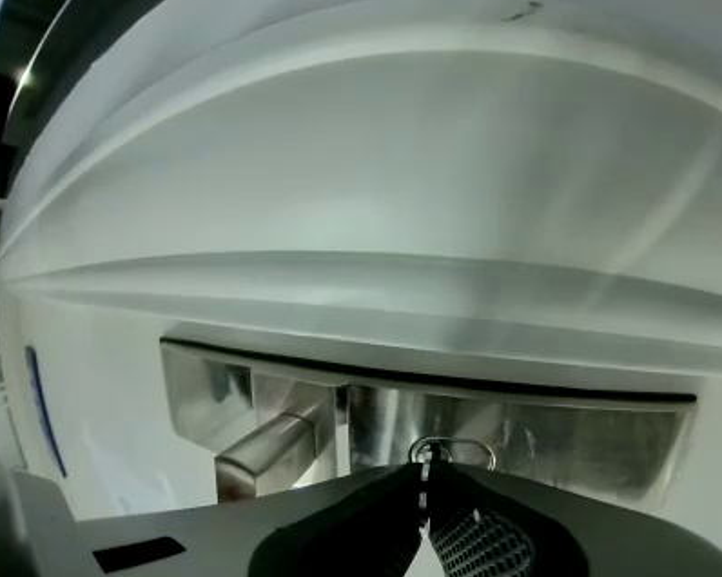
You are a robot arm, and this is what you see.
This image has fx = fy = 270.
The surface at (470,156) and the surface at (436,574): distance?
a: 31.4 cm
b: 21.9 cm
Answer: b
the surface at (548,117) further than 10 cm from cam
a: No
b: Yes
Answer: a
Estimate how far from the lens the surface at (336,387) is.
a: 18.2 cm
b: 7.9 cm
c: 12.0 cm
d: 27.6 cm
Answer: c
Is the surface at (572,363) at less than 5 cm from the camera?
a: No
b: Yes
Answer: a
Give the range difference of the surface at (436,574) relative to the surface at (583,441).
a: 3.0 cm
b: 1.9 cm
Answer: a
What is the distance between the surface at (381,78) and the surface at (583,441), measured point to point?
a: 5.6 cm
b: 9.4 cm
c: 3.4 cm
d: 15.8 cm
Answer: d
